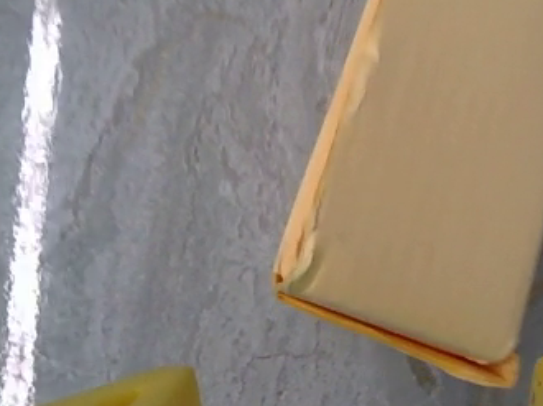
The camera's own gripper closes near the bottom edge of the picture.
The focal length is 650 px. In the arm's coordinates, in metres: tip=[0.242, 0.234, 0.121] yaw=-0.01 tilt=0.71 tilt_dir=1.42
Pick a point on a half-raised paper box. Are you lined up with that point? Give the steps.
Half-raised paper box: pixel (458, 66)
Going straight down, the gripper lands at: (324, 357)
Gap right in the picture ≈ 0.019 m
Gap up in the picture ≈ 0.056 m
Picture right, in the arm's axes = (cos(yaw), sin(yaw)) = (cos(-0.01), sin(-0.01)) = (1.000, -0.010)
Picture up, in the arm's axes = (-sin(yaw), cos(yaw)) = (0.010, 1.000)
Move = gap right × picture right + gap up × picture up = 0.019 × (1.000, -0.010) + 0.056 × (0.010, 1.000) = (0.020, 0.056) m
Goal = tip + move = (0.242, 0.234) + (0.020, 0.056) = (0.262, 0.290) m
Distance to move = √(0.020² + 0.056²) = 0.059 m
Lined up (within 0.02 m)? 0.059 ≥ 0.02, so no
